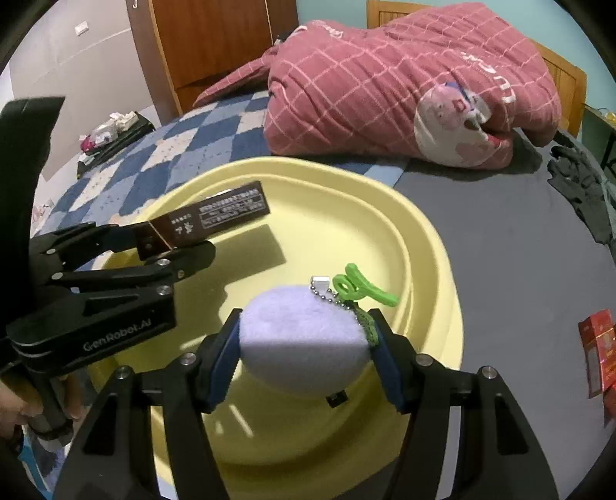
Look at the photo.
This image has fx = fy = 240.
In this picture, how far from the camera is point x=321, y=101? 21.8 cm
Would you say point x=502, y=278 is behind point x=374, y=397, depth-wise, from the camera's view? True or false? true
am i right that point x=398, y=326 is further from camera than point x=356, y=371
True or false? true
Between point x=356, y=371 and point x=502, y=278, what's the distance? 17.4 cm
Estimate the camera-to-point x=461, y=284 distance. 16.6 cm
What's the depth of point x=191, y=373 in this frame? 6.7 cm
